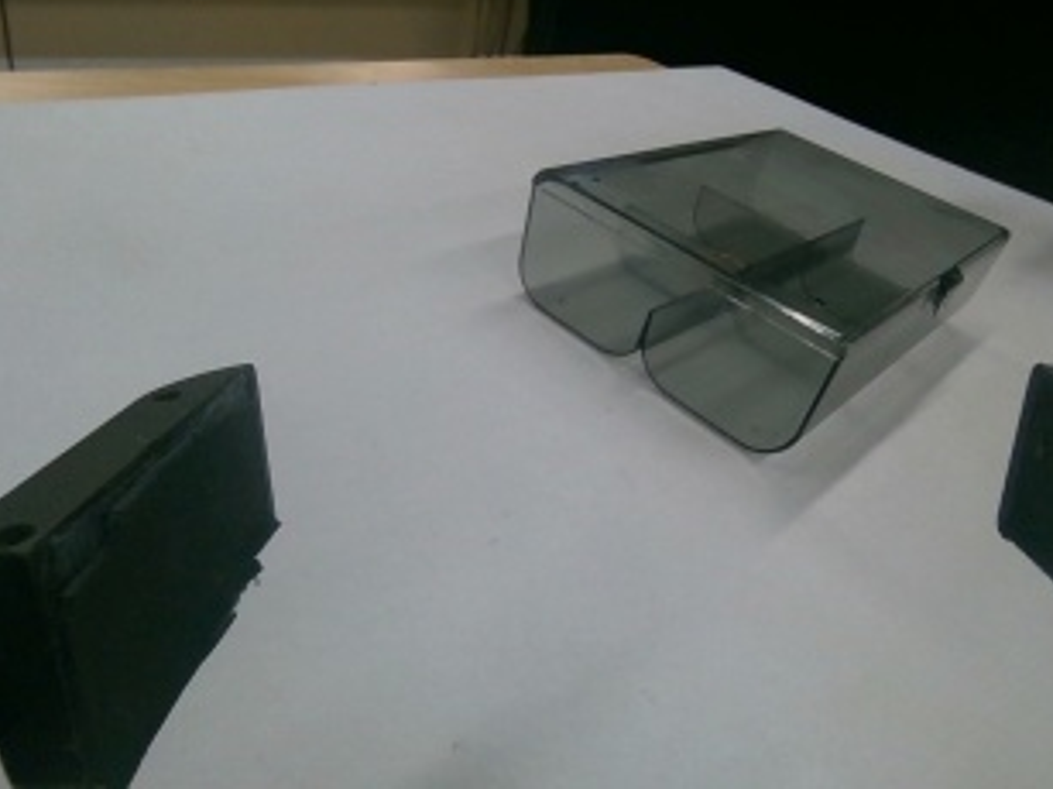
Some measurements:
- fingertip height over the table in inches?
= 3.1
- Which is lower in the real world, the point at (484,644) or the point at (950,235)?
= point at (484,644)
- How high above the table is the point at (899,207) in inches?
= 1.6
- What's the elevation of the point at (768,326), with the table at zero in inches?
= 1.7
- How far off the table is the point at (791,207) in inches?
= 0.6
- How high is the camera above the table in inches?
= 5.6
